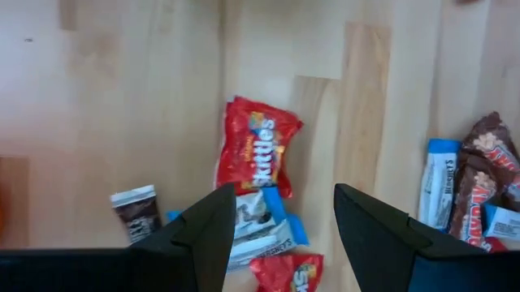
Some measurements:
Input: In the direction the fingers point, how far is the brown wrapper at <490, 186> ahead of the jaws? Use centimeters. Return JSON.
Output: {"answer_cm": 11.3}
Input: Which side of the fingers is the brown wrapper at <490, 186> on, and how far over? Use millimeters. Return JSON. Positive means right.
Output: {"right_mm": 194}
